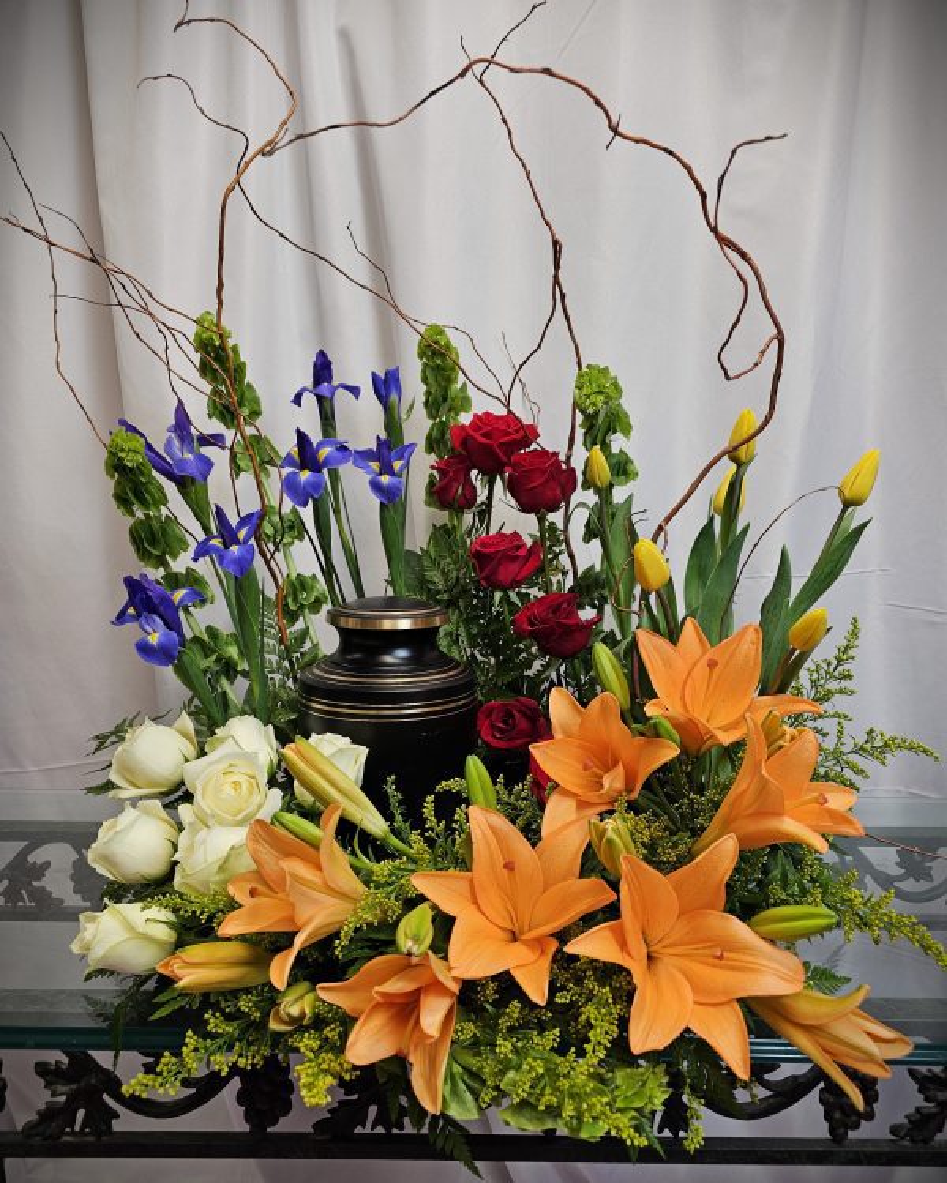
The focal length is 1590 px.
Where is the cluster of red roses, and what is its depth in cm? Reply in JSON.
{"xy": [513, 551], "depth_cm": 164.8}
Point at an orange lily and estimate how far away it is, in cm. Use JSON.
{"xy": [688, 955], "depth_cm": 125.0}
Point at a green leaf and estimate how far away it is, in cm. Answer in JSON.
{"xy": [775, 619], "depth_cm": 157.1}
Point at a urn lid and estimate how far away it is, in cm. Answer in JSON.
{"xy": [387, 614], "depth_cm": 154.0}
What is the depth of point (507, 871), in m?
1.281
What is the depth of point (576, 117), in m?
1.930
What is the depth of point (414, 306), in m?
1.969
